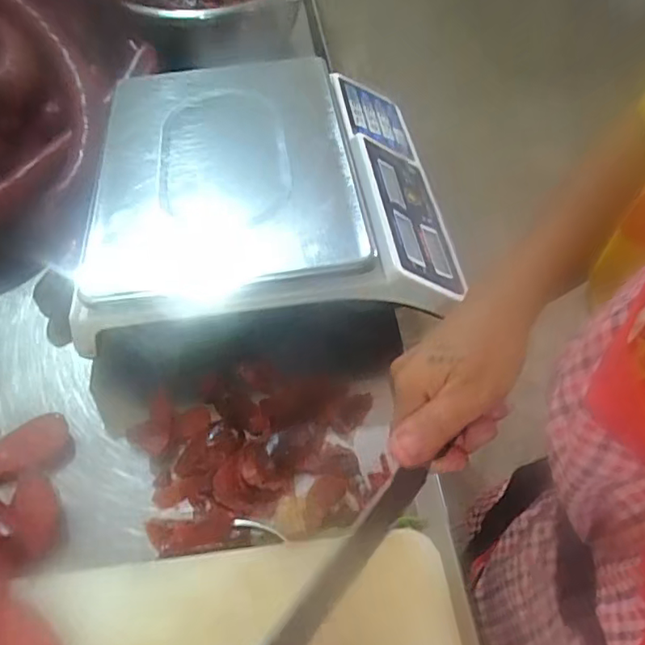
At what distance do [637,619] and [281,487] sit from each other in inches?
9.68

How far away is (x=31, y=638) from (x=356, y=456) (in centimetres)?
24.0

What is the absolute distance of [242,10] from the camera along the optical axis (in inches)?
28.57

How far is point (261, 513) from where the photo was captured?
40.8 cm

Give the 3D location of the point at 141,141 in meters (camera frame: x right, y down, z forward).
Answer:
(-0.176, -0.175, 0.549)

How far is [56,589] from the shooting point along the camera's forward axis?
14.22 inches

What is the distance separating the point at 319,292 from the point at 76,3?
0.516 meters

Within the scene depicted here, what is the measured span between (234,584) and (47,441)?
19.6 cm

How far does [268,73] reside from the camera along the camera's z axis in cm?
62.3

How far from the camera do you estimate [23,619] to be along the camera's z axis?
349mm

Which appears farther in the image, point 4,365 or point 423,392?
point 4,365

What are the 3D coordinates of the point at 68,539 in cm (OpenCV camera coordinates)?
(-17.8, 15.2, 39.6)

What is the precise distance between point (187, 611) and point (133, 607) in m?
0.035

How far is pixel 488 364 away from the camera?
0.299m

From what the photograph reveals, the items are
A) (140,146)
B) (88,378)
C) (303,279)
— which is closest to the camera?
(303,279)

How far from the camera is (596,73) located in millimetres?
1499

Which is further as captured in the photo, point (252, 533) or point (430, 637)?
point (252, 533)

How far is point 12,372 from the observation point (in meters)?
0.506

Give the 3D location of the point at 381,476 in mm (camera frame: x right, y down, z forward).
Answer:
(45, 115, 424)

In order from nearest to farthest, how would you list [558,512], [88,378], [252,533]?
[558,512] → [252,533] → [88,378]

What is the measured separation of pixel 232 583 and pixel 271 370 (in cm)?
18.8

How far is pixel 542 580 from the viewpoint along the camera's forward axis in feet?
1.067

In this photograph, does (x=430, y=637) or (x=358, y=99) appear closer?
(x=430, y=637)
